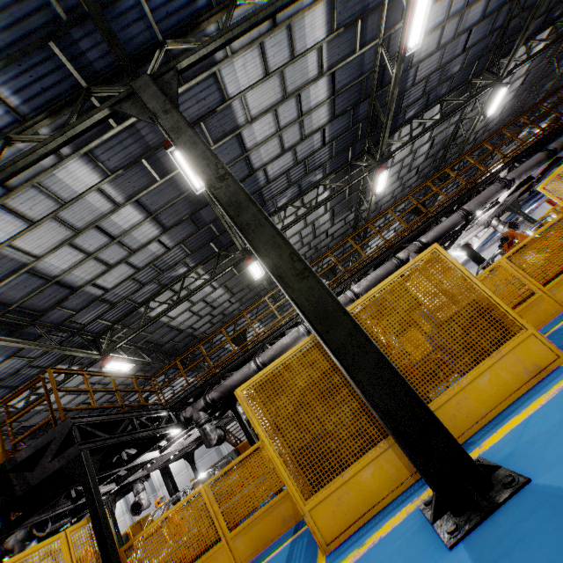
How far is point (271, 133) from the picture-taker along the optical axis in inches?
385

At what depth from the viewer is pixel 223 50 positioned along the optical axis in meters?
7.04

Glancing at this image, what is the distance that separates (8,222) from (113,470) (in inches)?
305

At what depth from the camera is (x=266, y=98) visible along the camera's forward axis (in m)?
8.70

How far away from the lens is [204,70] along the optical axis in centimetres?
712

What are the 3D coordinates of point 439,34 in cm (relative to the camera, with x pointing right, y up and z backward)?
(608, 950, -1084)

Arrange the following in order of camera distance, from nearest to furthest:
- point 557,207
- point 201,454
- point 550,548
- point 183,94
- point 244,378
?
point 550,548 < point 183,94 < point 244,378 < point 557,207 < point 201,454

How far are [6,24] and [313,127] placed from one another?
8.47m

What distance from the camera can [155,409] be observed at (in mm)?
8992

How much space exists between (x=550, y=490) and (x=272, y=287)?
18.0 m

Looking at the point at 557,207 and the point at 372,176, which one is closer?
the point at 372,176

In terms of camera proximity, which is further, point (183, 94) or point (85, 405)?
point (85, 405)

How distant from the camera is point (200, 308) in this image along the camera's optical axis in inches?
637

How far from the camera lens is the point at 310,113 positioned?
1000 cm

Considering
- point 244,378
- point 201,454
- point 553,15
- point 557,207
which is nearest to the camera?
point 244,378

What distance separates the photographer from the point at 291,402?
4262 mm

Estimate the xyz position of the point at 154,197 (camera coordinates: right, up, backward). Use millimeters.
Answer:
(-4085, 2700, -9047)

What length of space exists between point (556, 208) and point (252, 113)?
21.2 metres

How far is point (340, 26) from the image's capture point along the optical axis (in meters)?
8.33

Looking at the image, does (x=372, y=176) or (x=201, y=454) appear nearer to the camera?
(x=372, y=176)

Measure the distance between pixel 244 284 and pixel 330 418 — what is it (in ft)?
44.6

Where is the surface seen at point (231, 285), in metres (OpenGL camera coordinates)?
(-2.87, -0.23, -16.28)

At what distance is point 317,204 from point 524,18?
13097mm
